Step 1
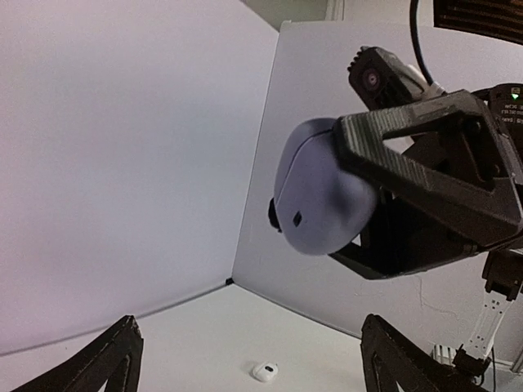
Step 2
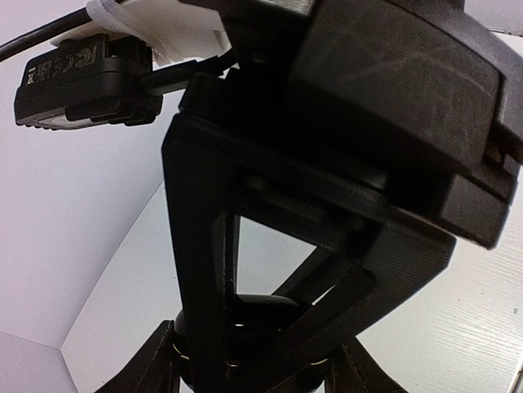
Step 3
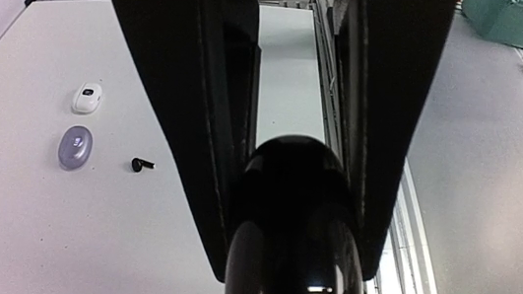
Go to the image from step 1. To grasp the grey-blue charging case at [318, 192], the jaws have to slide right.
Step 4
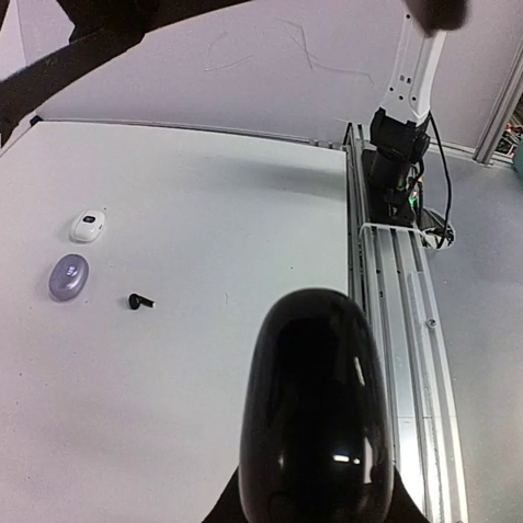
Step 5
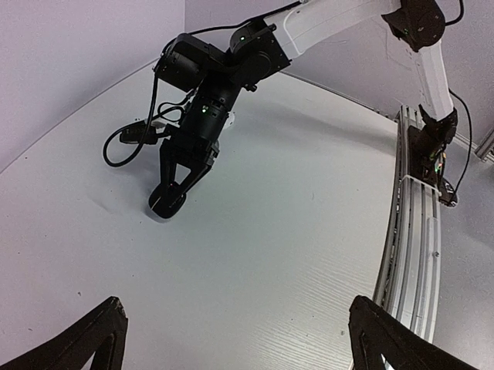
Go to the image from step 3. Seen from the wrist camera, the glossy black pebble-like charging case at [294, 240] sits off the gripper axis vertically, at 4cm up.
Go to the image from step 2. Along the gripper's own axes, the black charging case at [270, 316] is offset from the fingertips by 1cm to the right, 2cm up and 1cm back.
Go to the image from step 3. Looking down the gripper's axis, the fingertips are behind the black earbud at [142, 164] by 27cm.
